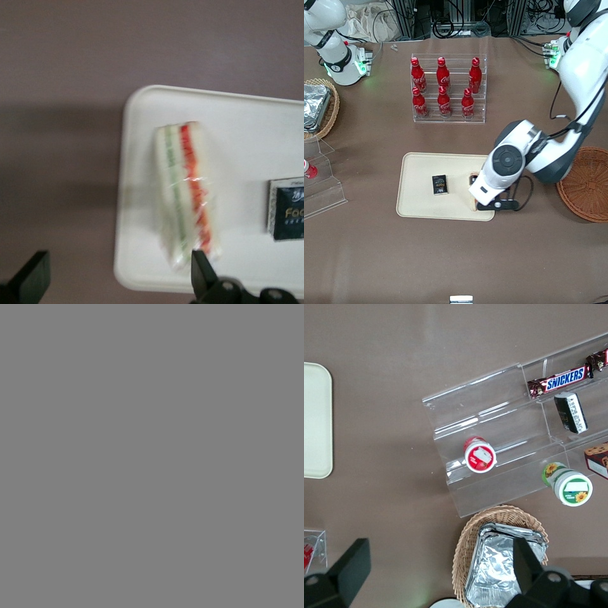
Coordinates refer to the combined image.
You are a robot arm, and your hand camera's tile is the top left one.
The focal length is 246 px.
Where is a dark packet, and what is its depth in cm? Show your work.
Location: (294, 207)
Edge pixels: (294, 240), (295, 177)
Size in pixels = sqrt((295 - 294)^2 + (240 - 177)^2) = 63 px
Physical size ≈ 8.0 cm
Depth = focal length * physical size / size in pixels = 246 * 8.0 / 63 = 31.2 cm
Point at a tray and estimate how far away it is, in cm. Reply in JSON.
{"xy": [248, 126], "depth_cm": 29.1}
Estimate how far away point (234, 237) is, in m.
0.326
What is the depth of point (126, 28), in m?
0.261
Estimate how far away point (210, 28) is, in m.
0.264
